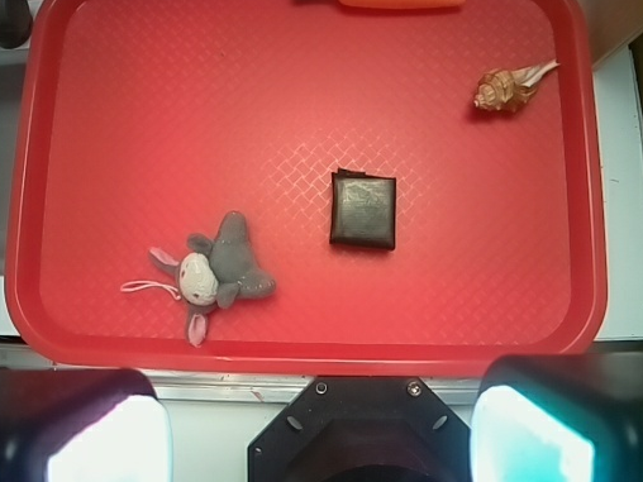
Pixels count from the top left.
How far does the camera sit from the shell located at (504, 89)?
around 280mm
Not the pixel distance, the real one: how far is the spot at (541, 314) from the shell located at (504, 89)?
around 156mm
what depth is the spot at (604, 1) at
around 285mm
